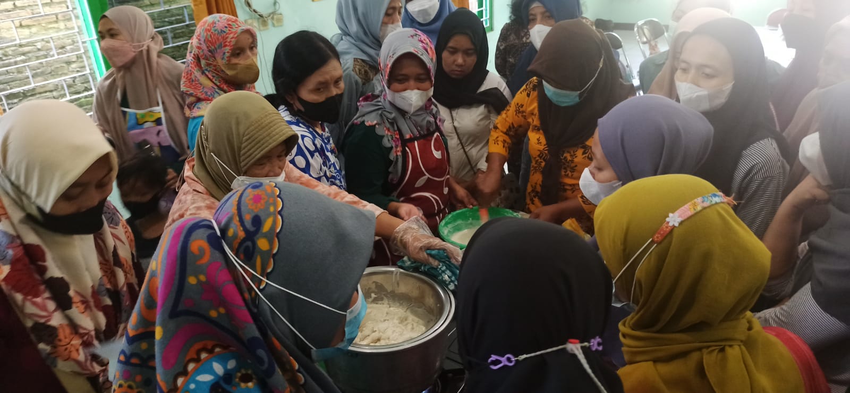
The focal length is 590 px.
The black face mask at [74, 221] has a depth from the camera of 1129 mm.
